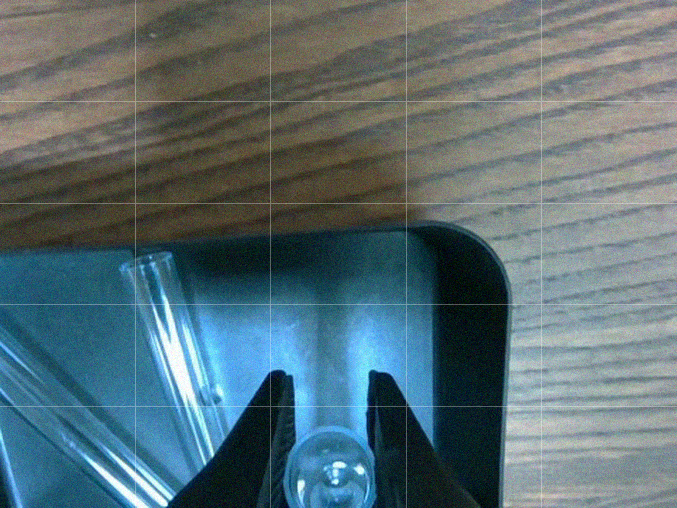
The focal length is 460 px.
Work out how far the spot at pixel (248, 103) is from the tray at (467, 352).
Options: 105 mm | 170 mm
105 mm
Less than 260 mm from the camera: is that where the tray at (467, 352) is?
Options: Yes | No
Yes
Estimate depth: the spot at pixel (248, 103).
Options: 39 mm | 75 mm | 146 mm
146 mm
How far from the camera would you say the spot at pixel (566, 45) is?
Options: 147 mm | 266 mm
147 mm
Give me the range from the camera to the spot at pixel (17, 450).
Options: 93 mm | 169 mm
169 mm
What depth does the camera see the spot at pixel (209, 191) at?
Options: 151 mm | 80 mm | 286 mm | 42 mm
151 mm
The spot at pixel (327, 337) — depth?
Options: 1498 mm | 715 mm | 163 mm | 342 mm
163 mm
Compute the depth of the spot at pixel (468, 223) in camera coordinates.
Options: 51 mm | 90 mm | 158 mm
158 mm
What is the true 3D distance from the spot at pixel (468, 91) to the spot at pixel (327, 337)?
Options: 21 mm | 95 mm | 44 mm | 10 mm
95 mm
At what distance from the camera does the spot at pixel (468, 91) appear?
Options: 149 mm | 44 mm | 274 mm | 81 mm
149 mm
